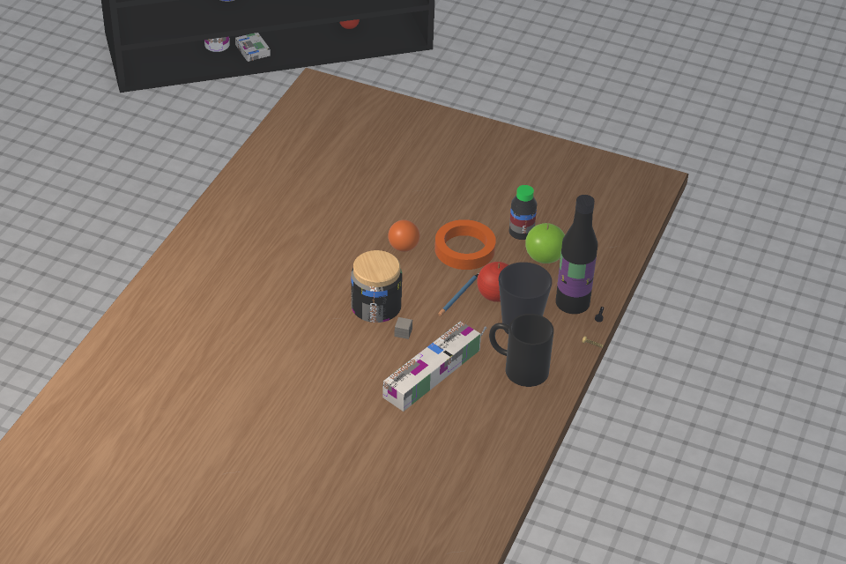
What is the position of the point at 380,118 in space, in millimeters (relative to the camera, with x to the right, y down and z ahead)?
(-84, -320, 3277)

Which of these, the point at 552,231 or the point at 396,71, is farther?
the point at 396,71

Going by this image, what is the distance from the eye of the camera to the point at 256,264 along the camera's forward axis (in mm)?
2957

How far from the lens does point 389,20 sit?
4.92m

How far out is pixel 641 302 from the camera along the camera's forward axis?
409.1cm

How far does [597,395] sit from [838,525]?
61.4 centimetres

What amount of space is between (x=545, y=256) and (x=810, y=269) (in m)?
1.47

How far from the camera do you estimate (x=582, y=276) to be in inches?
111.38

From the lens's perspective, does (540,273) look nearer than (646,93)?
Yes

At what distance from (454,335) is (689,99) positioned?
2134 millimetres

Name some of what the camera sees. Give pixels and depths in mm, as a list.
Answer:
- mug (526,348): 2700 mm
- jar (376,286): 2798 mm

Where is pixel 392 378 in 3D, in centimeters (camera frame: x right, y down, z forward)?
(-4.9, 15.6, 270.7)

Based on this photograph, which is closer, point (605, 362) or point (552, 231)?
point (552, 231)

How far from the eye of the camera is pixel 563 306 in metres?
2.88

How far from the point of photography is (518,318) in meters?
2.74

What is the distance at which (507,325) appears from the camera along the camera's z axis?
8.991 feet

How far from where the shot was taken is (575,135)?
457.1 centimetres

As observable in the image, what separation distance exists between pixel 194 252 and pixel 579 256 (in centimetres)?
69.1
